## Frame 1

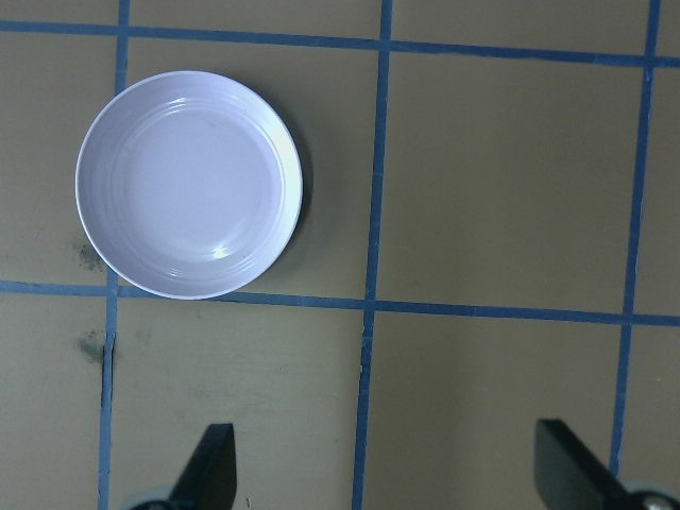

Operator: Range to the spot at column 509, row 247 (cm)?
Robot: The spot at column 509, row 247 has a depth from the camera of 45.2 cm.
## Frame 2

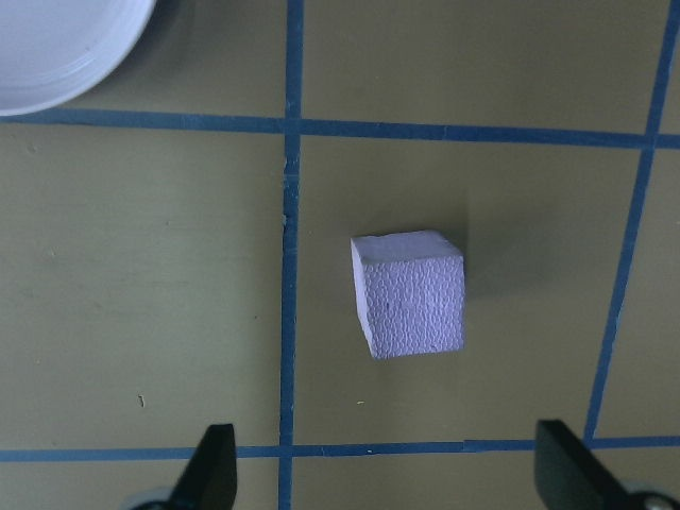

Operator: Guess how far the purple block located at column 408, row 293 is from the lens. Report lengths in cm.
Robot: The purple block located at column 408, row 293 sits 27.8 cm from the camera.
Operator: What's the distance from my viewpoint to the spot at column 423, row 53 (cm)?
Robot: In camera coordinates, the spot at column 423, row 53 has a depth of 30.2 cm.
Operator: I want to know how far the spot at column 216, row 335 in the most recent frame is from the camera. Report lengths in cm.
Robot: The estimated depth of the spot at column 216, row 335 in the most recent frame from the camera is 33.9 cm.
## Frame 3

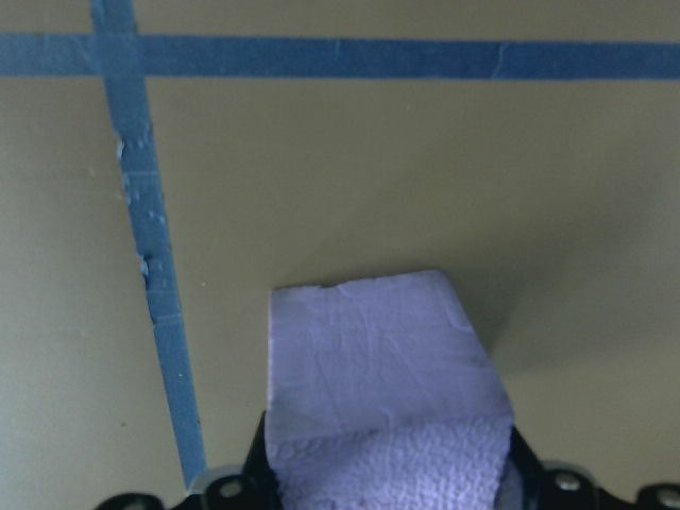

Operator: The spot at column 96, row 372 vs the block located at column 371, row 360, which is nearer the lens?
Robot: Looking at the spot at column 96, row 372 and the block located at column 371, row 360, the camera sits closer to the block located at column 371, row 360.
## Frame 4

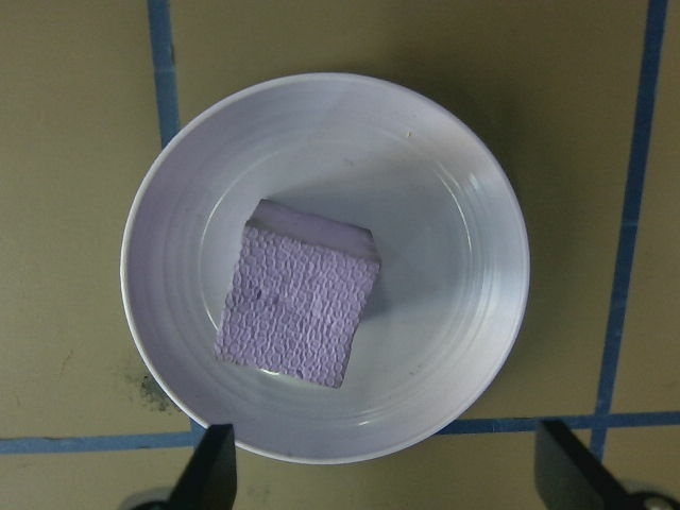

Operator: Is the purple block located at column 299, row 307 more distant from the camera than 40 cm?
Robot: No
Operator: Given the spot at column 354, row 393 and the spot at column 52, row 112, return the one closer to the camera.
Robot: Of the spot at column 354, row 393 and the spot at column 52, row 112, nearest the camera position is the spot at column 52, row 112.
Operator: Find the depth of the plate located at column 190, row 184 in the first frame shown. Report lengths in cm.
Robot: The plate located at column 190, row 184 in the first frame shown appears at a camera distance of 44.8 cm.
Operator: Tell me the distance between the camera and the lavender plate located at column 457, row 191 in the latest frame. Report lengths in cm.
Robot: The lavender plate located at column 457, row 191 in the latest frame lies at roughly 24.8 cm from the camera.
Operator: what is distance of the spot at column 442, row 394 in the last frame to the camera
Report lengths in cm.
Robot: The estimated depth of the spot at column 442, row 394 in the last frame from the camera is 26.8 cm.
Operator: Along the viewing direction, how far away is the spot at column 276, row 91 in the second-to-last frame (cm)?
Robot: The spot at column 276, row 91 in the second-to-last frame sits 12.9 cm from the camera.
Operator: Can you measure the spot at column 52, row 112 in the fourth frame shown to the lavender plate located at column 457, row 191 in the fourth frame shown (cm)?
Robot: The distance separating the spot at column 52, row 112 in the fourth frame shown and the lavender plate located at column 457, row 191 in the fourth frame shown is roughly 20.1 cm.
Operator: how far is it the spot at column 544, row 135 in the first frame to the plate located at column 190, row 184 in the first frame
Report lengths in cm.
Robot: In the real scene, the spot at column 544, row 135 in the first frame and the plate located at column 190, row 184 in the first frame are separated by 32.6 cm, point to point.
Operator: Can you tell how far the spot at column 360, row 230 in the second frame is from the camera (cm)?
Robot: Measured from the camera, the spot at column 360, row 230 in the second frame is 32.8 cm away.
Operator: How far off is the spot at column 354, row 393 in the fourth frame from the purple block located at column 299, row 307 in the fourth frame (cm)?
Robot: In the real scene, the purple block located at column 299, row 307 in the fourth frame and the spot at column 354, row 393 in the fourth frame are separated by 9.8 cm, point to point.
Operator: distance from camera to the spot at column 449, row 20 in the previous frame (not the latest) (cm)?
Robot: Along the camera's viewing axis, the spot at column 449, row 20 in the previous frame (not the latest) is 12.6 cm out.
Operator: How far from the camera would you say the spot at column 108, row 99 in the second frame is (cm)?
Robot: The camera is separated from the spot at column 108, row 99 in the second frame by 29.2 cm.
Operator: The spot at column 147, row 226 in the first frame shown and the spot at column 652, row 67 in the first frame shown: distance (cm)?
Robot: The segment joining the spot at column 147, row 226 in the first frame shown and the spot at column 652, row 67 in the first frame shown has a length of 48.5 cm.
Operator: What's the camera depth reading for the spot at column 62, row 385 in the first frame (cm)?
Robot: From the lens, the spot at column 62, row 385 in the first frame is about 45.8 cm away.
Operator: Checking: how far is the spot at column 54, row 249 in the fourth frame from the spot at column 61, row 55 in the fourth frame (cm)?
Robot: As the crow flies, the spot at column 54, row 249 in the fourth frame to the spot at column 61, row 55 in the fourth frame is 9.5 cm.
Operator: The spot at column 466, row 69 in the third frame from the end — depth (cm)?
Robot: The spot at column 466, row 69 in the third frame from the end lies at roughly 30.6 cm from the camera.
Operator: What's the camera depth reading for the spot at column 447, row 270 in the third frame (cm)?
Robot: Seen from the camera, the spot at column 447, row 270 in the third frame lies at a depth of 16.5 cm.
